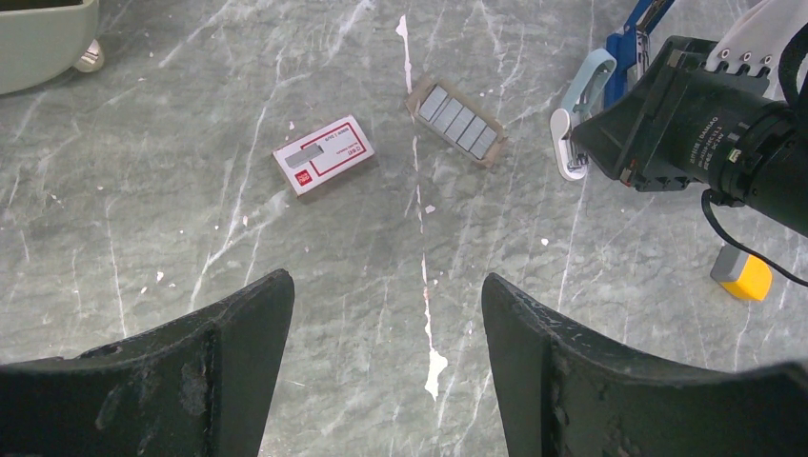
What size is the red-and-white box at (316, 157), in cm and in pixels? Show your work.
Real size ≈ 6.7 cm
Opposite edges: (285, 175), (362, 132)
Size in the image = √((362 - 285)² + (175 - 132)²) = 88 px
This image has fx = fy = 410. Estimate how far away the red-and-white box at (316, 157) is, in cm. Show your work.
Depth = focal length · real size / size in the image = 410 · 6.7 / 88 = 31.2 cm
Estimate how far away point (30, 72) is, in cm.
24.4
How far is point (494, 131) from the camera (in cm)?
36.8
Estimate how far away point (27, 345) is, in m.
0.254
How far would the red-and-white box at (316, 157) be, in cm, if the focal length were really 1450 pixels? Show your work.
Depth = focal length · real size / size in the image = 1450 · 6.7 / 88 = 110.4 cm
